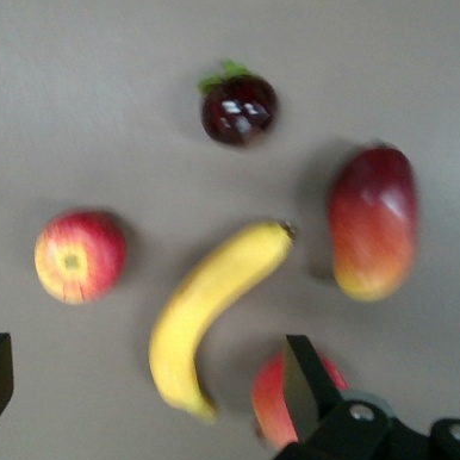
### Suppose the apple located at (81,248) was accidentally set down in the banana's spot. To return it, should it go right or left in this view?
left

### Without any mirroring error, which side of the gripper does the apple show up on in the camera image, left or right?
left

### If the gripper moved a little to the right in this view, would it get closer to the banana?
yes

